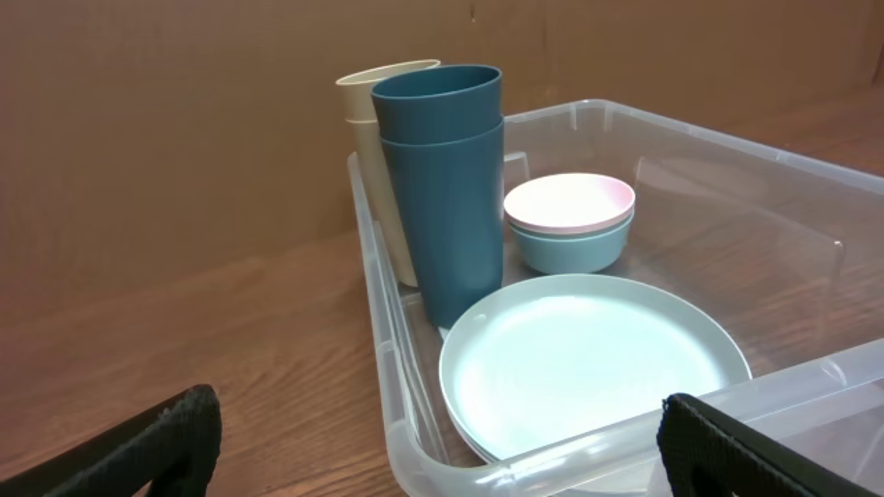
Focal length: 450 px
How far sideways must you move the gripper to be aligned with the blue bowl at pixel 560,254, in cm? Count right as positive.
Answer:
+10.0
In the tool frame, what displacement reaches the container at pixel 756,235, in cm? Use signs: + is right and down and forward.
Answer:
[+22.3, +5.8, +22.0]
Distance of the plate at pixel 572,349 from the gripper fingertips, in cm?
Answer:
25.0
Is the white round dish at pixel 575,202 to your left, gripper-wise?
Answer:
No
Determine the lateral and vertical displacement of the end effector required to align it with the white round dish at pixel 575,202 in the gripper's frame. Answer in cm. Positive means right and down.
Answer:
[+12.1, +7.0]
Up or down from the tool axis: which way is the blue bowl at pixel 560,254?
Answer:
down
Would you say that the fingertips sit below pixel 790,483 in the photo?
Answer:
No
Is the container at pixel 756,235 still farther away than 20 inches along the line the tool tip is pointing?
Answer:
No
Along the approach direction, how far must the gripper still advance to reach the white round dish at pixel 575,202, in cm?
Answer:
32.1
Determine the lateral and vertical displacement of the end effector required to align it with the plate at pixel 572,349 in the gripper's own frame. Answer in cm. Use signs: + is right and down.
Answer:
[+9.3, +13.5]
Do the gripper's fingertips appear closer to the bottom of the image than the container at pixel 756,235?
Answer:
Yes
